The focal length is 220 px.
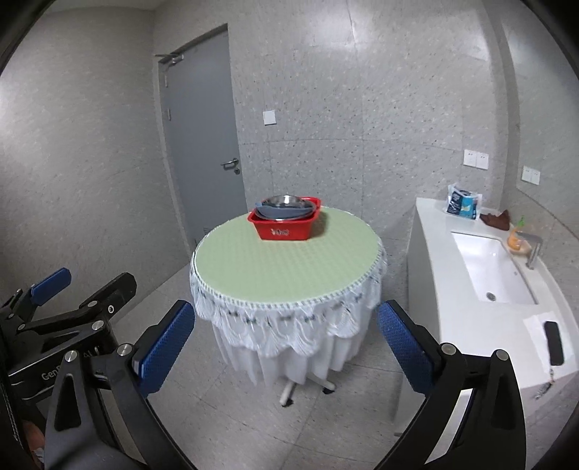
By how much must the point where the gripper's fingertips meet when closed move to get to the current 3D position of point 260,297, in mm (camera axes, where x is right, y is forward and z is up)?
(-57, 363, -99)

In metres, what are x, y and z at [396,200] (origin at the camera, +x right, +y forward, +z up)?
(0.638, 1.159, 0.216)

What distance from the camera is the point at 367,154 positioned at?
1.12 metres

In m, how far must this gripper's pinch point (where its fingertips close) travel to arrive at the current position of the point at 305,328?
0.39

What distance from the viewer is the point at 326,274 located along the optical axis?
53.8 centimetres

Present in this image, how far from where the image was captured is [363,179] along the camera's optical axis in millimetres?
1193

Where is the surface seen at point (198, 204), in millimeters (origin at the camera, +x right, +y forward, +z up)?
(-807, 1951, 305)

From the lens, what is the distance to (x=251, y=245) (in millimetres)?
702

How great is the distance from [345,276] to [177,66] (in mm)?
2057

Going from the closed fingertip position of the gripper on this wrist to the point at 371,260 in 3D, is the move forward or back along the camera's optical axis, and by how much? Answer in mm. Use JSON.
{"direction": "forward", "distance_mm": 433}

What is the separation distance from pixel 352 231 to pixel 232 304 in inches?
17.17

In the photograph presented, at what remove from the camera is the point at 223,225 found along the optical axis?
875mm

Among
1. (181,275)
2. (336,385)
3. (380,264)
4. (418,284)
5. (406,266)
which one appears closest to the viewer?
(380,264)

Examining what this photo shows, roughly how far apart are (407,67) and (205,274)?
1.31 metres

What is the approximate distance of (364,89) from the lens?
944mm

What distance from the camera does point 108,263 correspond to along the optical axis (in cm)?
141.8

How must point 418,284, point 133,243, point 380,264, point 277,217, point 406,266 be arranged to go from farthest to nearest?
1. point 133,243
2. point 406,266
3. point 418,284
4. point 277,217
5. point 380,264

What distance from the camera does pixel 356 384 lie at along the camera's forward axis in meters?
1.03

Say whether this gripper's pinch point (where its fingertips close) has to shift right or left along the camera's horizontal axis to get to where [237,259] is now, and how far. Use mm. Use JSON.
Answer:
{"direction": "left", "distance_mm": 141}

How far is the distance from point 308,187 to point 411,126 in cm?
72.6

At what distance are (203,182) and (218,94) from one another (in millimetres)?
770

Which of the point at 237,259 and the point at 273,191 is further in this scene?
the point at 273,191

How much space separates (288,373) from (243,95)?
4.975 ft

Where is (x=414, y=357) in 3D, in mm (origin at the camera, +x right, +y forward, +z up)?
(60, 81, -56)

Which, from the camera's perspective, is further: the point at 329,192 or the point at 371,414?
the point at 329,192

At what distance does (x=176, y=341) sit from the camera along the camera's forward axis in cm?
10.0
